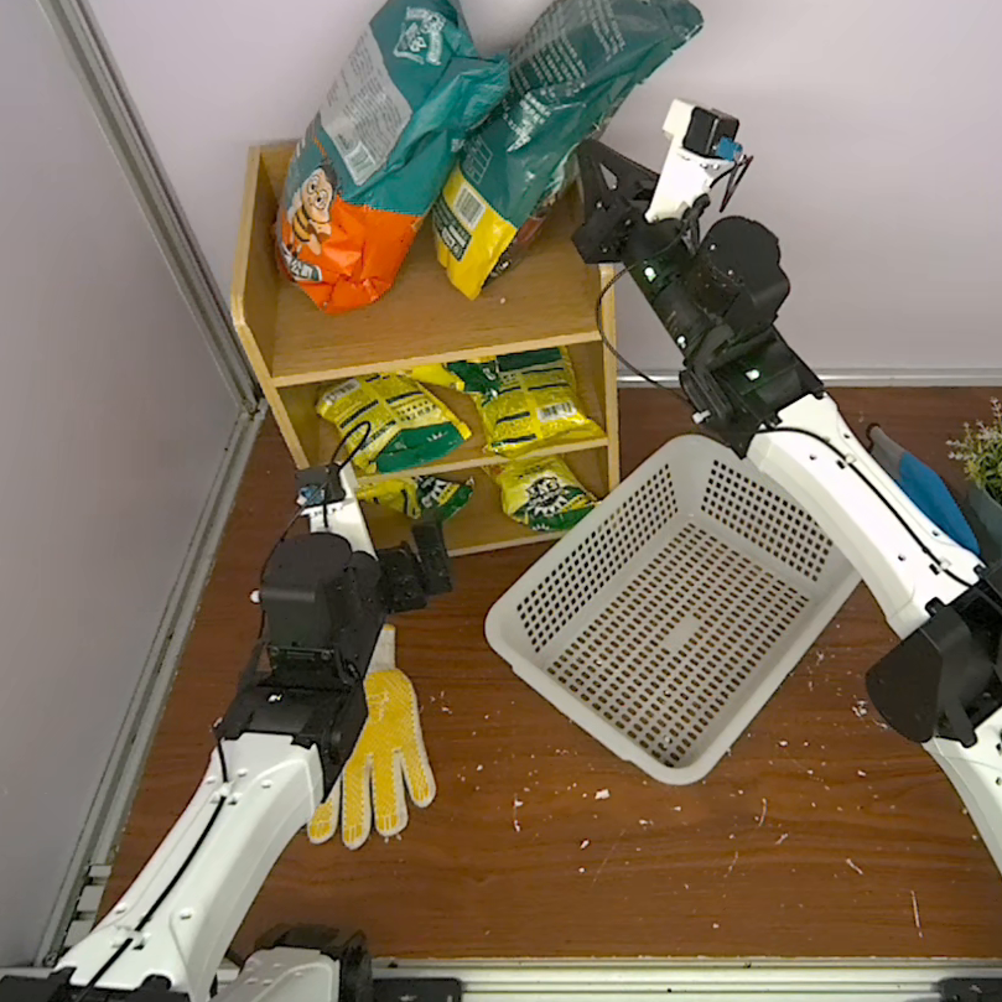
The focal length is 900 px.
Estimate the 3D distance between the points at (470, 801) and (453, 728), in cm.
8.1
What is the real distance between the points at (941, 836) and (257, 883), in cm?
61.6
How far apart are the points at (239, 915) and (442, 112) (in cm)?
58.2
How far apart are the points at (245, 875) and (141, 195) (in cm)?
80.0
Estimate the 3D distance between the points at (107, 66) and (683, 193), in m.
0.645
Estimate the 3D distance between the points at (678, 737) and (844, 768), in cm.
16.7
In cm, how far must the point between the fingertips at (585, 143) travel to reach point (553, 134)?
3.1
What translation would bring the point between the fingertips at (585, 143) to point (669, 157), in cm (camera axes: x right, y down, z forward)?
6.7, 3.5, -6.7
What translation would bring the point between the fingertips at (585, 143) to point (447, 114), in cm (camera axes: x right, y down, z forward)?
-11.0, -1.4, -2.5
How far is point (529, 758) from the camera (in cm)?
90.3
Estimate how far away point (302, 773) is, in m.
0.568
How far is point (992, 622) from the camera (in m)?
0.640
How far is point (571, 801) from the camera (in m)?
0.877
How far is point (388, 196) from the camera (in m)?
0.776
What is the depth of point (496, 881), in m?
0.831
